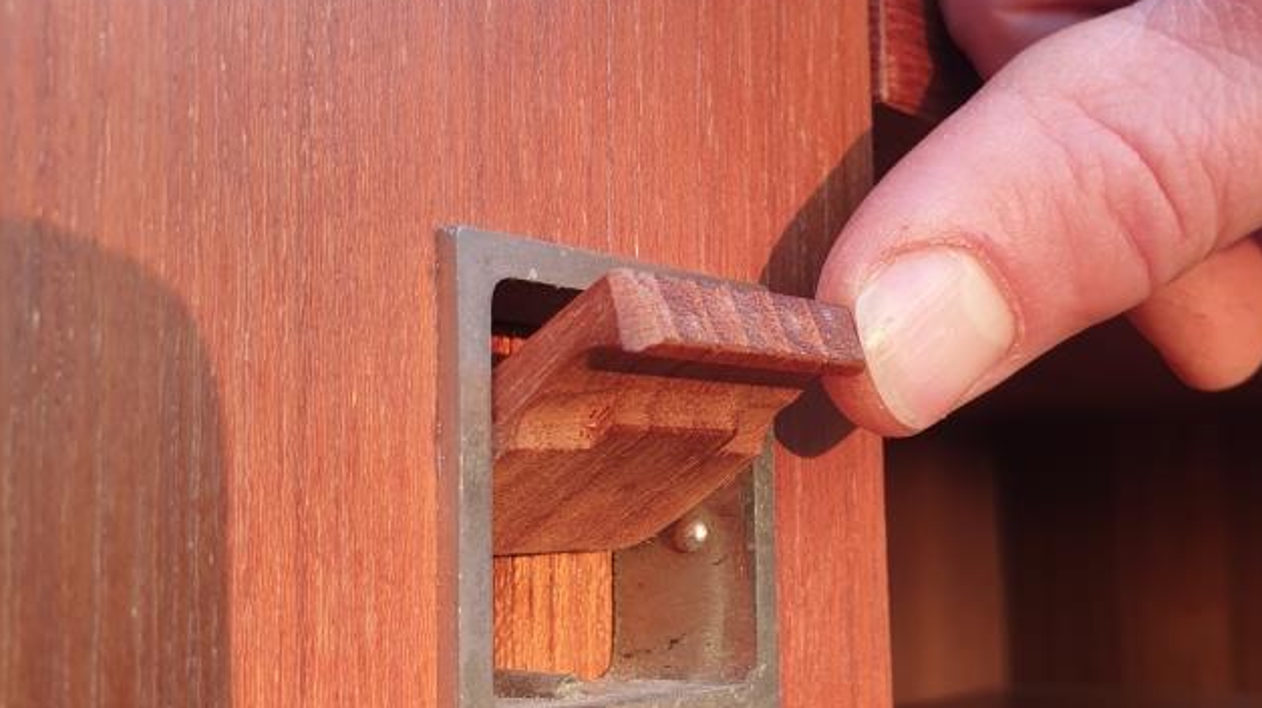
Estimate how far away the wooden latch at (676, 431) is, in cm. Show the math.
Opposite edges: (496, 558), (806, 299)
True size ≈ 3.8 cm
Size in pixels = √((806 − 496)² + (558 − 299)²) = 404 px
Focal length ≈ 1550 px
Depth = focal length × true size ÷ size in pixels = 1550 × 3.8 ÷ 404 = 14.6 cm
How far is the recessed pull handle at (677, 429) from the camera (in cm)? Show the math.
Opposite edges: (497, 557), (809, 299)
True size ≈ 3.8 cm
Size in pixels = √((809 − 497)² + (557 − 299)²) = 405 px
Depth = focal length × true size ÷ size in pixels = 1550 × 3.8 ÷ 405 = 14.5 cm
